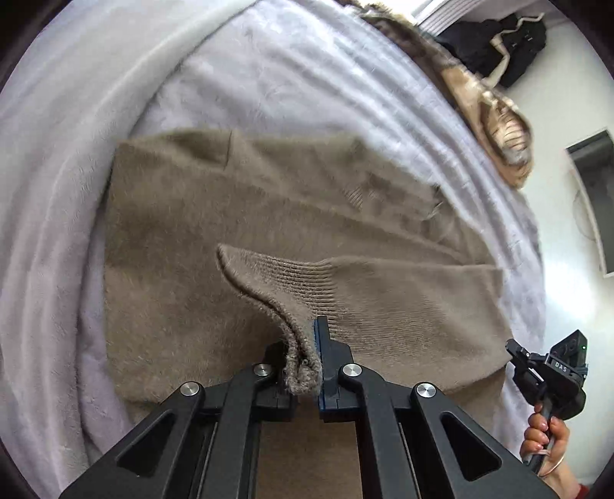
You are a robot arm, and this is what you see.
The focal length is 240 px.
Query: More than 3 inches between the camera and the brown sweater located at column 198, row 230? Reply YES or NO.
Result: YES
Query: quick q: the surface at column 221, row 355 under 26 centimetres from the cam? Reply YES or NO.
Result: YES
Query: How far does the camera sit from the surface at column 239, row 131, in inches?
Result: 6 inches
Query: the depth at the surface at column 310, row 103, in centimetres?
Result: 18 centimetres
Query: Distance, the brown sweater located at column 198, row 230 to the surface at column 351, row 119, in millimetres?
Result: 172 millimetres
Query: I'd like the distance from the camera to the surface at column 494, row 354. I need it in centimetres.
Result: 21 centimetres
